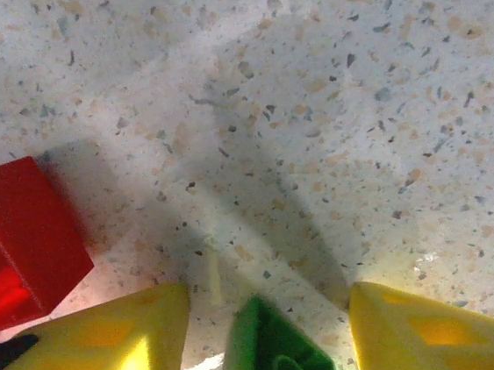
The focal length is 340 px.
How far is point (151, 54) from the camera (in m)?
0.078
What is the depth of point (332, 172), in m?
0.084
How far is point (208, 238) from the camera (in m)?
0.090
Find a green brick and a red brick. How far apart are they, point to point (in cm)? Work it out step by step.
Green brick: at (275, 347), depth ≈ 8.5 cm
Red brick: at (25, 242), depth ≈ 7.2 cm
Gap across the image ≈ 6.1 cm
Depth gap = 8.5 - 7.2 = 1.3 cm
Total distance = sqrt(gap across the image^2 + depth gap^2) = sqrt(6.1^2 + 1.3^2) = 6.2 cm
